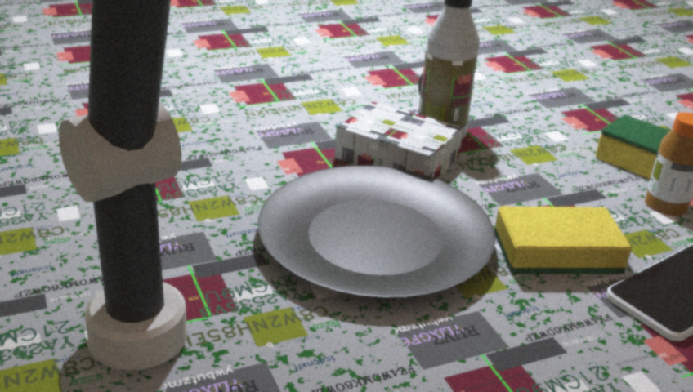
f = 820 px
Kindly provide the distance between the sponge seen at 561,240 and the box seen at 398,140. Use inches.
8
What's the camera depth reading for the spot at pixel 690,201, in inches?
32
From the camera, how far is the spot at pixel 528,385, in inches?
24
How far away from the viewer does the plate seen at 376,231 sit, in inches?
30
